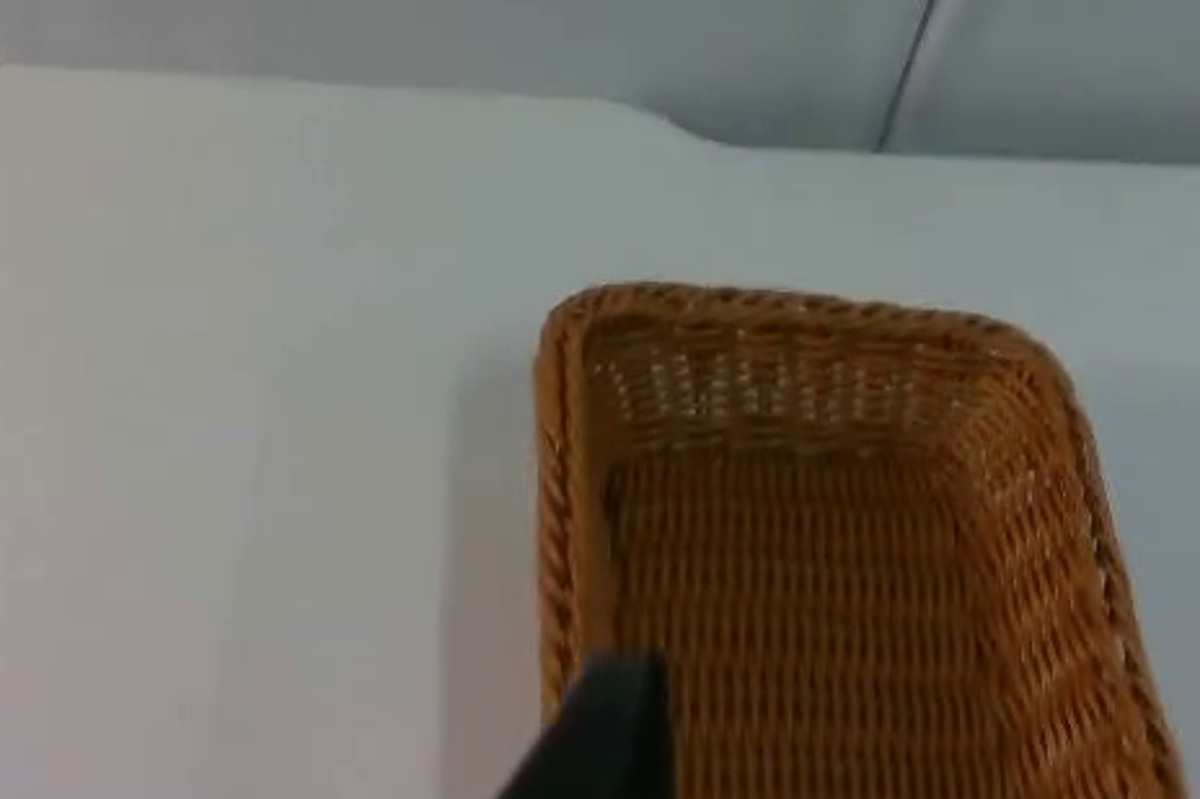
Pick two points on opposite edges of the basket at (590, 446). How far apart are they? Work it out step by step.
Physical span: about 18.8 cm
Opposite edges: (541, 597), (1131, 597)
Span in pixels = 1131 - 541 = 590 px
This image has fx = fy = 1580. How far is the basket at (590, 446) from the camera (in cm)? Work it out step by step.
Depth = focal length * physical span / span in pixels = 1580 * 18.8 / 590 = 50.3 cm
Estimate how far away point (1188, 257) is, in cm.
73.5
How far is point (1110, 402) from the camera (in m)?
0.657
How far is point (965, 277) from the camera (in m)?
0.692
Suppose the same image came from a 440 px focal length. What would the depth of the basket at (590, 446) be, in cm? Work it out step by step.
Depth = focal length * physical span / span in pixels = 440 * 18.8 / 590 = 14.0 cm
